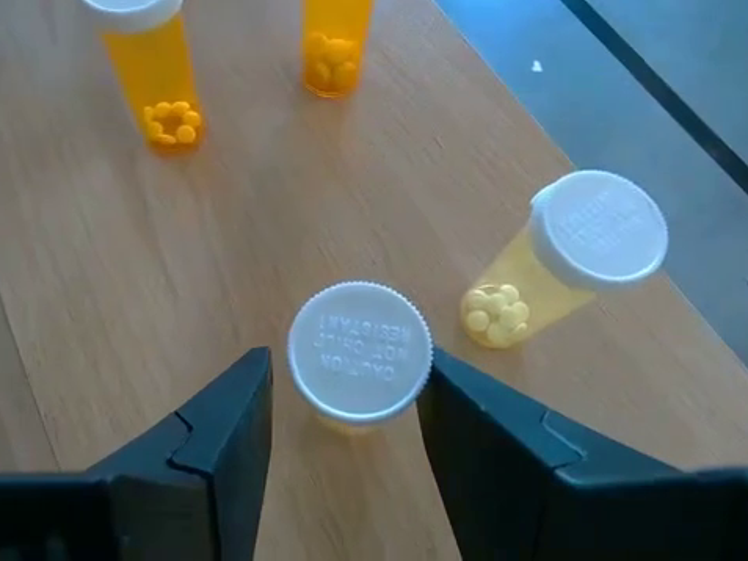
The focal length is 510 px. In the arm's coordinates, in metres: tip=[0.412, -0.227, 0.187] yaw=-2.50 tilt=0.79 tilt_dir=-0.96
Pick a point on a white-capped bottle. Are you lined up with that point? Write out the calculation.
White-capped bottle: at (359, 350)
Going straight down, the gripper lands at: (352, 365)
Offset right in the picture ~ 0.000 m
Offset up in the picture ~ -0.002 m
Picture right, in the arm's axes = (cos(yaw), sin(yaw)) = (cos(-2.50), sin(-2.50)) = (-0.801, -0.598)
Picture up, in the arm's axes = (-sin(yaw), cos(yaw)) = (0.598, -0.801)
Move = offset right * picture right + offset up * picture up = 0.000 * (-0.801, -0.598) + (-0.002) * (0.598, -0.801) = (-0.001, 0.002) m
Target = tip + move = (0.412, -0.227) + (-0.001, 0.002) = (0.411, -0.225) m
Length of the move = sqrt((-0.001)**2 + 0.002**2) = 0.002 m
Lined up (within 0.02 m)? 0.002 < 0.02, so yes
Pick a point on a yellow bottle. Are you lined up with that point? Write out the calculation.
Yellow bottle: at (568, 256)
Going straight down, the gripper lands at: (352, 365)
Offset right in the picture ~ 0.042 m
Offset up in the picture ~ 0.017 m
Picture right, in the arm's axes = (cos(yaw), sin(yaw)) = (cos(-2.50), sin(-2.50)) = (-0.801, -0.598)
Picture up, in the arm's axes = (-sin(yaw), cos(yaw)) = (0.598, -0.801)
Move = offset right * picture right + offset up * picture up = 0.042 * (-0.801, -0.598) + 0.017 * (0.598, -0.801) = (-0.023, -0.039) m
Target = tip + move = (0.412, -0.227) + (-0.023, -0.039) = (0.389, -0.266) m
Length of the move = sqrt((-0.023)**2 + (-0.039)**2) = 0.045 m
Lined up (within 0.02 m)? 0.045 >= 0.02, so no
